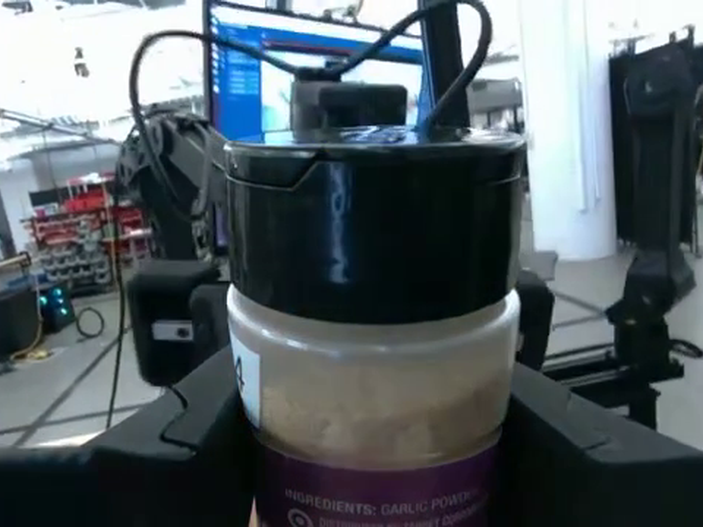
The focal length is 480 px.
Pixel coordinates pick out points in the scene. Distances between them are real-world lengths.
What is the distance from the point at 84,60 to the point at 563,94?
417.6cm

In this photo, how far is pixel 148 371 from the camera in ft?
0.708

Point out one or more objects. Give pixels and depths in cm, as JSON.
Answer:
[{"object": "garlic powder jar", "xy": [371, 308], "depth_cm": 6.1}]

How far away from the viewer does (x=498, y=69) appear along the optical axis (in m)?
4.339

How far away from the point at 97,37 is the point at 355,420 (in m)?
5.283

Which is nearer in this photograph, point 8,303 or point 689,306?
point 689,306

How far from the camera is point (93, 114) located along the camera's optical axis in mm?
4337

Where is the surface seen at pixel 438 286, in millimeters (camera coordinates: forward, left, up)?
(62, -11, -3)

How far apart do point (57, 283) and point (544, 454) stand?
5.109 metres

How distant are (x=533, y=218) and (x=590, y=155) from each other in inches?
24.71

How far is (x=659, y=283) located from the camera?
628 millimetres

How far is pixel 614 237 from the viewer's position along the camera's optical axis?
13.440 ft

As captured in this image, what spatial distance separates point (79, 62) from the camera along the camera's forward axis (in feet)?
13.814

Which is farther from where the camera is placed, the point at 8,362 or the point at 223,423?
the point at 8,362

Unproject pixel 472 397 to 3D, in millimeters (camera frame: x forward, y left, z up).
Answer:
(66, -16, -18)

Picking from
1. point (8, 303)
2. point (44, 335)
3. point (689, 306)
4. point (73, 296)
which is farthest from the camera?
point (73, 296)

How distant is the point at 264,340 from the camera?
0.214 ft

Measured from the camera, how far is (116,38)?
4.341m
